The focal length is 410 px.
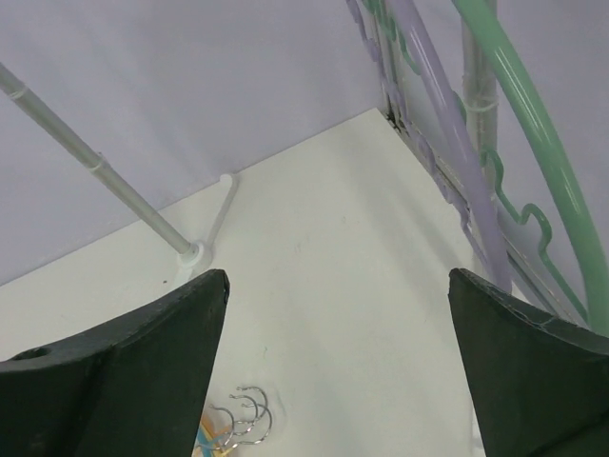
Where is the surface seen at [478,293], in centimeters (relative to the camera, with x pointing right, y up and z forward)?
(5.0, -1.9, 11.5)

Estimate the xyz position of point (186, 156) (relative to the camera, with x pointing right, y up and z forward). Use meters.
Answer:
(-0.221, 0.137, 0.803)

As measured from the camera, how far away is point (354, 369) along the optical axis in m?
0.555

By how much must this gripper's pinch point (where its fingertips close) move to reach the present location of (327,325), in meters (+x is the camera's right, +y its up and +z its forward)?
(0.024, -0.125, 0.455)

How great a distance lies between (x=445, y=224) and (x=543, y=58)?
0.304 meters

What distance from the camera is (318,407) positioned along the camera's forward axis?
54.4 centimetres

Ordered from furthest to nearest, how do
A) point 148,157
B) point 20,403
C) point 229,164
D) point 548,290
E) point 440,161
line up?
point 229,164 > point 148,157 > point 440,161 > point 548,290 > point 20,403

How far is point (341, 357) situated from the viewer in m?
0.571

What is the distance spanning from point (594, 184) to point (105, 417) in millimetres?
456

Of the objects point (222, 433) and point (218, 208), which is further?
point (218, 208)

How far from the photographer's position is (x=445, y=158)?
70.8cm

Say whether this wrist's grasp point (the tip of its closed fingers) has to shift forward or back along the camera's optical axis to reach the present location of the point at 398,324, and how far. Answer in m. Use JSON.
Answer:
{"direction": "forward", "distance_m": 0.422}

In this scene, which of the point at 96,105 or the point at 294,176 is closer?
the point at 96,105

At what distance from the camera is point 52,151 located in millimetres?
720

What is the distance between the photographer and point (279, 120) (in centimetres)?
80.6

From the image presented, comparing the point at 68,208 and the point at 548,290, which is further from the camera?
the point at 68,208

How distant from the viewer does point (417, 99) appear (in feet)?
2.442

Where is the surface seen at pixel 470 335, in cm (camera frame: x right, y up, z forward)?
(5.1, -3.3, 12.1)

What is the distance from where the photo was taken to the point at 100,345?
0.083 metres

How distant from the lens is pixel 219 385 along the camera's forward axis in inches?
23.89

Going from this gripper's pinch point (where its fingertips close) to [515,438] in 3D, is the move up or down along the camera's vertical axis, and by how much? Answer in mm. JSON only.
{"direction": "down", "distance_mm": 31}

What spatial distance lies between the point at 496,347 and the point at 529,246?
53.3cm

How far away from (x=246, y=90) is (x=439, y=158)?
0.367 m

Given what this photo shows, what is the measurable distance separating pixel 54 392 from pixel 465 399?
522 mm

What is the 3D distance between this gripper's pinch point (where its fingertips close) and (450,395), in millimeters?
433

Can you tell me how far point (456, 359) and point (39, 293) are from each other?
77.5 cm

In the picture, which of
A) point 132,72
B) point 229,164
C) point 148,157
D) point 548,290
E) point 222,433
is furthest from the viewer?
point 229,164
